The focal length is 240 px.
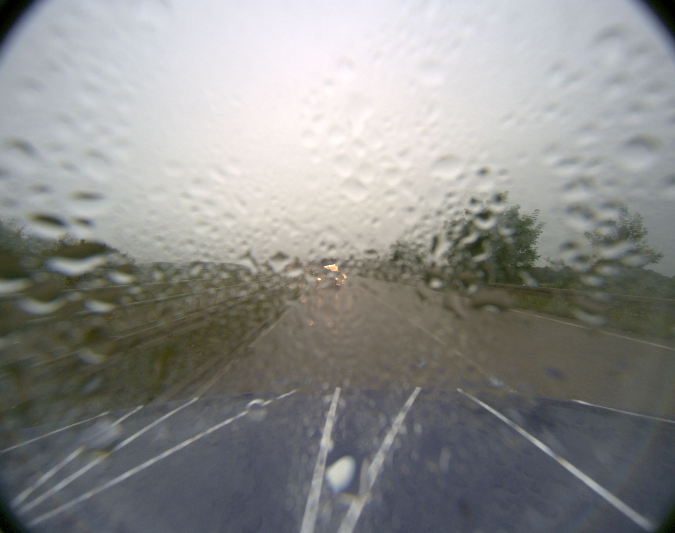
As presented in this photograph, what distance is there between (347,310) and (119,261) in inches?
1296

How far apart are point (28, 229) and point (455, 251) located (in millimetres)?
35452

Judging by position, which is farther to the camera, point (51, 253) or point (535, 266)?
point (51, 253)

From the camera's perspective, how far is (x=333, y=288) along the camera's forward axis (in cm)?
1822

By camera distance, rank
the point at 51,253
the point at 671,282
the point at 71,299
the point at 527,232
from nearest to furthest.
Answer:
1. the point at 71,299
2. the point at 671,282
3. the point at 527,232
4. the point at 51,253

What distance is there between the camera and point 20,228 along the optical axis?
19973mm

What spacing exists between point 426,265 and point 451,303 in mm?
22660

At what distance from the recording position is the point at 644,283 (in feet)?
32.5

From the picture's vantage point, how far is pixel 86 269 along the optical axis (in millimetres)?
24406

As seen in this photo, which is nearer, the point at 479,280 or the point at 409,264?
the point at 479,280

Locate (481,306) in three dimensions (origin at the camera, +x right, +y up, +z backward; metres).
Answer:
(5.76, -1.50, -9.58)

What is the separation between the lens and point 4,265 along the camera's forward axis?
59.2 ft

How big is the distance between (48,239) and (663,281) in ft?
139

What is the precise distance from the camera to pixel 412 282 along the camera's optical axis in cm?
1825

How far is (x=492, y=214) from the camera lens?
14.5 m

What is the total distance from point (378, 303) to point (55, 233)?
107 ft

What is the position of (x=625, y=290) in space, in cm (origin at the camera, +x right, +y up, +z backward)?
(1021, -77, -844)

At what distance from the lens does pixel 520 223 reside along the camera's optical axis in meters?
13.9

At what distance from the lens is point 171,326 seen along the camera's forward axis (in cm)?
424

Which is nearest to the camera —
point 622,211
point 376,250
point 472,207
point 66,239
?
point 622,211

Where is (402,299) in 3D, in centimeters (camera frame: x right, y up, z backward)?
(308, -145, -1144)

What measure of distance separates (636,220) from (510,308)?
23.1ft

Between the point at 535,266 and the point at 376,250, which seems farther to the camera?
the point at 376,250
